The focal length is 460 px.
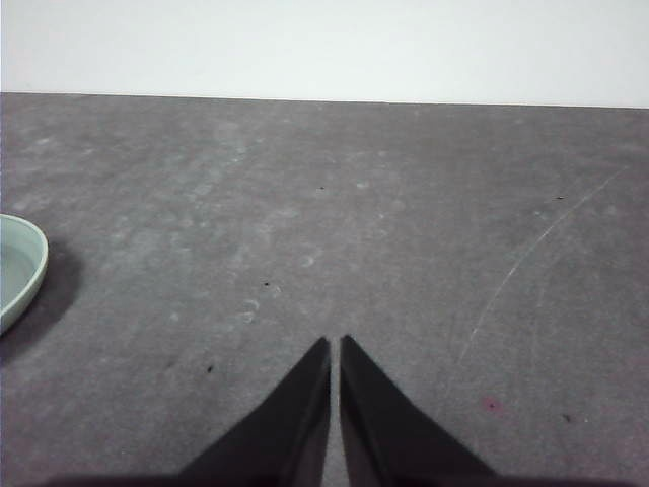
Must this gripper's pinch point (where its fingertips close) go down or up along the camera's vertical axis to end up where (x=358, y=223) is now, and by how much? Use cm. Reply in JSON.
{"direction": "up", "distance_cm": 4.6}

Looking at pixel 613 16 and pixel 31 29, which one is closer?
pixel 613 16

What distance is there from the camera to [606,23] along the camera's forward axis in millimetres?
607

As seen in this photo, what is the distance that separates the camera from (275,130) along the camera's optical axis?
604 mm

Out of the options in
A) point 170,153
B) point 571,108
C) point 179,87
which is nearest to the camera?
point 170,153

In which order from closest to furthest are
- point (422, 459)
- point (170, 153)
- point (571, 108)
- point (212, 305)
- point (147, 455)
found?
1. point (422, 459)
2. point (147, 455)
3. point (212, 305)
4. point (170, 153)
5. point (571, 108)

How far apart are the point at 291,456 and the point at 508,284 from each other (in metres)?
0.296

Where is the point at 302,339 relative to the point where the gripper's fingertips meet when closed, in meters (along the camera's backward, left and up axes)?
(-0.167, 0.020, -0.032)

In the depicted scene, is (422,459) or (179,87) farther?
(179,87)

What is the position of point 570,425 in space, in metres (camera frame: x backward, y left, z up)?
(-0.239, -0.124, -0.095)

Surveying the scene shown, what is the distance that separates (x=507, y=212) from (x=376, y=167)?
15.0 centimetres

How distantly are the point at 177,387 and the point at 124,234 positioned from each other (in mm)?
186

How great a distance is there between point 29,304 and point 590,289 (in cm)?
39.5

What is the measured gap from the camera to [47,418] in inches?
9.59

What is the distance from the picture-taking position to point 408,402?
87 mm

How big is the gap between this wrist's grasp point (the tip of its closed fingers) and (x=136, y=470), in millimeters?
156

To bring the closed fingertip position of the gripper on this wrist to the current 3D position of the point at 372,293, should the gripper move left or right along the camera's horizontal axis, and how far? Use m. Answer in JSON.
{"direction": "right", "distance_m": 0.028}

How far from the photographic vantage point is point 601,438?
0.232 meters

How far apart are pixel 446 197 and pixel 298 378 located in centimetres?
37.6

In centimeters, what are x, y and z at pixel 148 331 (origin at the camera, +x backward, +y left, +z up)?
(-29.7, 11.9, -5.8)

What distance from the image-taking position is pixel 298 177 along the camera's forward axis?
19.26 inches

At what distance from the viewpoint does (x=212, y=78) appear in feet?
2.320

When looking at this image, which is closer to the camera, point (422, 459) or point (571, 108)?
point (422, 459)

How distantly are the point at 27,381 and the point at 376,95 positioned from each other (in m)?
0.579

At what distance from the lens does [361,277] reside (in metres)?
0.343

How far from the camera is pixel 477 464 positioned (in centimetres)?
6.9

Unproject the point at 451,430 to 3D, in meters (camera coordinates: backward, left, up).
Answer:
(-0.237, -0.062, -0.097)
